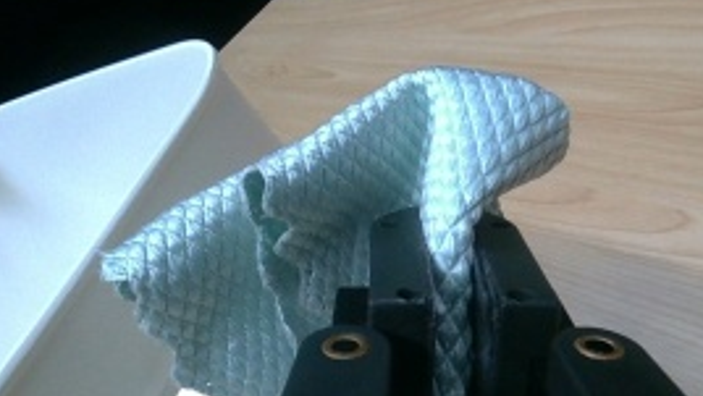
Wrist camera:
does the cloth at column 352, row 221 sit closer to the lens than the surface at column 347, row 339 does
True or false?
false
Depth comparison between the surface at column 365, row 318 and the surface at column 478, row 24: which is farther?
the surface at column 478, row 24
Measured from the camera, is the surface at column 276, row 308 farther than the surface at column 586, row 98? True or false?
false
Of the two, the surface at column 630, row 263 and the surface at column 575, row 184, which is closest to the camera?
the surface at column 630, row 263
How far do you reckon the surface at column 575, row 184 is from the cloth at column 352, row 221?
17.5 centimetres
